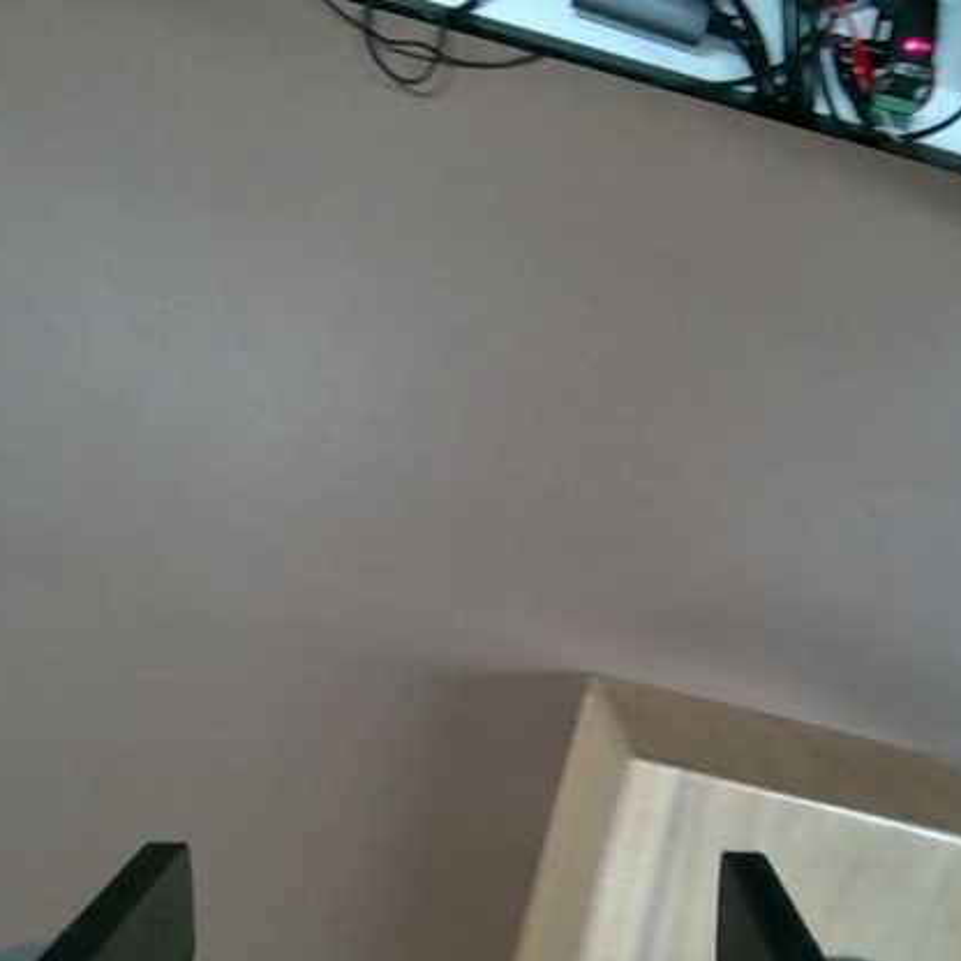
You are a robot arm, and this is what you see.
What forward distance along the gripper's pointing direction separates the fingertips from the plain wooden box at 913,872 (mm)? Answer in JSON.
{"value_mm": 275}
